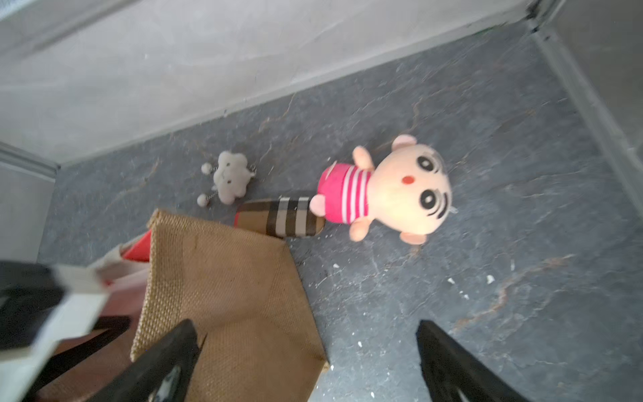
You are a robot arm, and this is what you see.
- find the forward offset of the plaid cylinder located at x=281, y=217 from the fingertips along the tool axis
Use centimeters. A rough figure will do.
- About 25 centimeters
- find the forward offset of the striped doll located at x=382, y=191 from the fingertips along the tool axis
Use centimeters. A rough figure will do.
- About 20 centimeters
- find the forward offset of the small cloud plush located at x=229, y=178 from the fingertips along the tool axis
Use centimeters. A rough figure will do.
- About 32 centimeters
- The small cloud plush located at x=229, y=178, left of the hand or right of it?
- Left
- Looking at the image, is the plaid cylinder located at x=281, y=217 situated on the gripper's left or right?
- Left
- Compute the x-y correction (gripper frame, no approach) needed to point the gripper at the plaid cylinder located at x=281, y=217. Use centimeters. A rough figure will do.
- 5 centimeters left, then 10 centimeters down
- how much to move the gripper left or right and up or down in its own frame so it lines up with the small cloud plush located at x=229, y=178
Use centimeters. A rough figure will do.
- 15 centimeters left, then 6 centimeters down
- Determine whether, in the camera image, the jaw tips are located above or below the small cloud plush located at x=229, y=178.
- Below
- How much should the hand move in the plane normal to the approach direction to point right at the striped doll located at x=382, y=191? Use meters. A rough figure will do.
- 0.09 meters right, then 0.03 meters down
